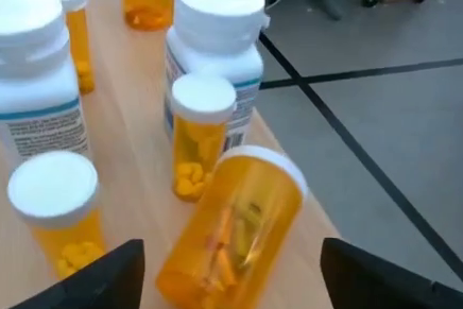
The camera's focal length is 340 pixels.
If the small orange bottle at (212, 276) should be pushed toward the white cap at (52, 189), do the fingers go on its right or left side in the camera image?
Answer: right
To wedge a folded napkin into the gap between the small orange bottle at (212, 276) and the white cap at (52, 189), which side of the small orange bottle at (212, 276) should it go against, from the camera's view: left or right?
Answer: left
